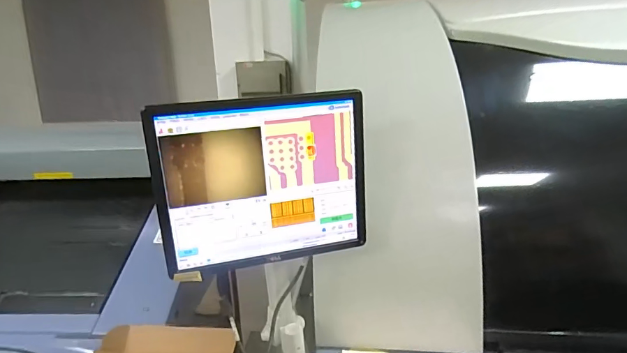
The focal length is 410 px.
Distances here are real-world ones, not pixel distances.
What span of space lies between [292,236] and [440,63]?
1.700 ft

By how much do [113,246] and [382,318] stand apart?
1055mm

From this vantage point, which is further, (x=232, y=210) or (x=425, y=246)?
(x=425, y=246)

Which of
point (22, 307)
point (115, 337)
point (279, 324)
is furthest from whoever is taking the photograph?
point (22, 307)

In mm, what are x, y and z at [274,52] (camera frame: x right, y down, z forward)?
(-155, -494, 1632)

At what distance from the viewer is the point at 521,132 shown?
4.392ft

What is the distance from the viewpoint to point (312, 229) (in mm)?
773

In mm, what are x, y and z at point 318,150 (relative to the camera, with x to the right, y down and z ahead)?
(8, -47, 737)

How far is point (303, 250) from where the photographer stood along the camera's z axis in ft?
2.620

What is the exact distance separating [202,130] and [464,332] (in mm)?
698

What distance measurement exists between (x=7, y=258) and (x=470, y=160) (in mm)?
1650

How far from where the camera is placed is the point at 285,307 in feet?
2.885

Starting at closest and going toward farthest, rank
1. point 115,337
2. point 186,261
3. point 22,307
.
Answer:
point 186,261, point 115,337, point 22,307

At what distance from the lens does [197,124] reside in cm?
67.4

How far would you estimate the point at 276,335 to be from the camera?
874 millimetres

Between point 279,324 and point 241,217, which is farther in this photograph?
point 279,324

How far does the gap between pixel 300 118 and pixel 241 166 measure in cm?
13.3

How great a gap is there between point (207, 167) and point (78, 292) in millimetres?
1041

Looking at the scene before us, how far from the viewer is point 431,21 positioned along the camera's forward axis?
102.2 centimetres

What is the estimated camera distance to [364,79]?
95.0 centimetres

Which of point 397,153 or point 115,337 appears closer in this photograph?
point 397,153

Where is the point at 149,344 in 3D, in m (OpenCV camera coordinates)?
(-0.478, 0.492, 1.194)

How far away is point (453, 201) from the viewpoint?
0.882 meters
